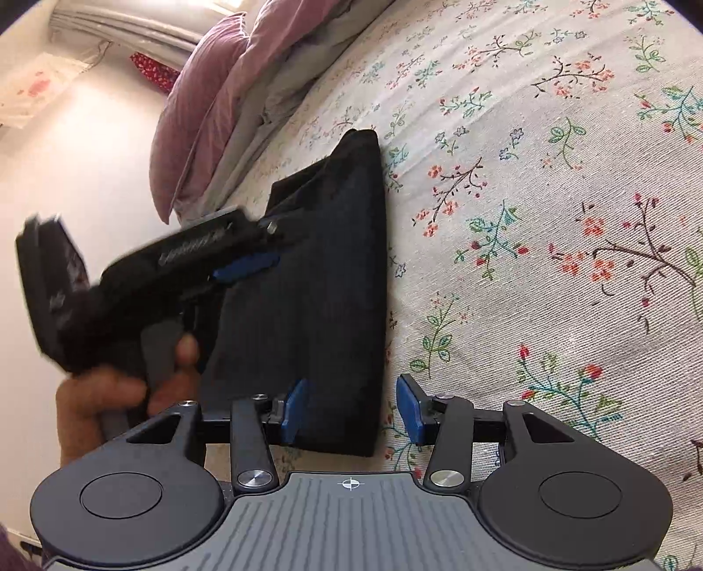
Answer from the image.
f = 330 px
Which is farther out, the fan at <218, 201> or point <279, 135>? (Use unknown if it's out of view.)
unknown
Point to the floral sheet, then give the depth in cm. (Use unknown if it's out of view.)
<548, 175>, 12.6 cm
